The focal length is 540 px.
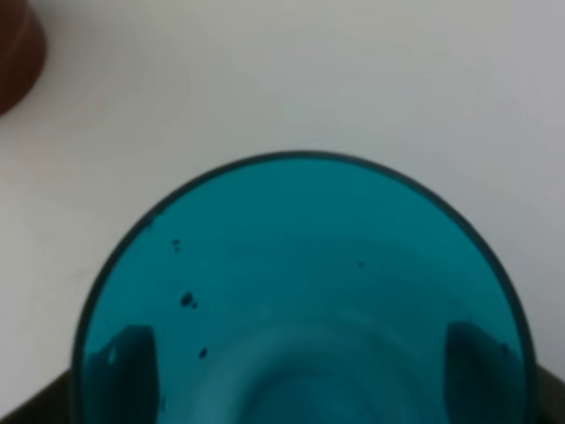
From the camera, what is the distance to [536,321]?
188 mm

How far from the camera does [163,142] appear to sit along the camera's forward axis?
0.680 feet

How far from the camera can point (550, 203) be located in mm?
203

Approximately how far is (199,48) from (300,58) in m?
0.042

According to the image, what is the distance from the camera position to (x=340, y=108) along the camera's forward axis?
215mm

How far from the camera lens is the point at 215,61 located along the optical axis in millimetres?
220

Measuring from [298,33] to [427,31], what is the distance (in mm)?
54

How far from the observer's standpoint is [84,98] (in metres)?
0.213

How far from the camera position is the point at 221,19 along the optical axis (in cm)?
22.7

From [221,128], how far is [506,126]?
112 millimetres

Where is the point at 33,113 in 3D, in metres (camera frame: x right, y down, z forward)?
(-0.097, -0.039, 0.210)

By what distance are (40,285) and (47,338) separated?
1.9 cm

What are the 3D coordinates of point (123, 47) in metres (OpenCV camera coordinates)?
(-0.066, -0.068, 0.221)

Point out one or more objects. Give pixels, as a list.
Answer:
- teal cup (301,291)

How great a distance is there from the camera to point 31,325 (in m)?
0.184
